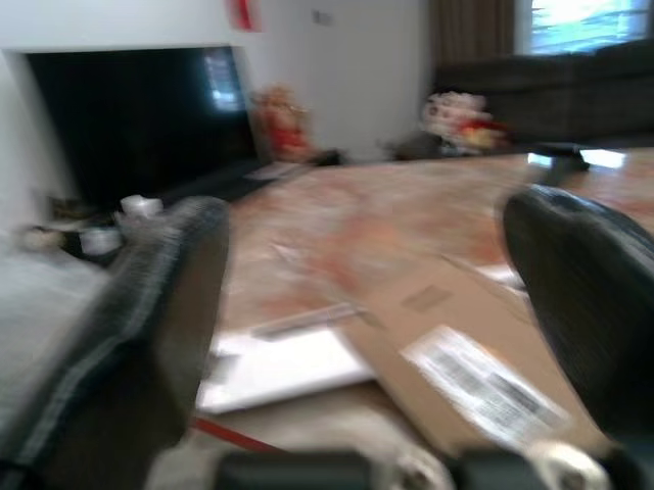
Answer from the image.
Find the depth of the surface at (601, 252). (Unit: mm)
About 67 millimeters
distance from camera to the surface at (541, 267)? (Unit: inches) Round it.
About 3 inches
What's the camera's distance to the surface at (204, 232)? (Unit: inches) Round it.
About 3 inches
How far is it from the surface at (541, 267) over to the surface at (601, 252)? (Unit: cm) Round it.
About 2 centimeters
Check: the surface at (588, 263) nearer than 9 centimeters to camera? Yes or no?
Yes
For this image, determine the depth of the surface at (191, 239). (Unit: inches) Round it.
About 3 inches
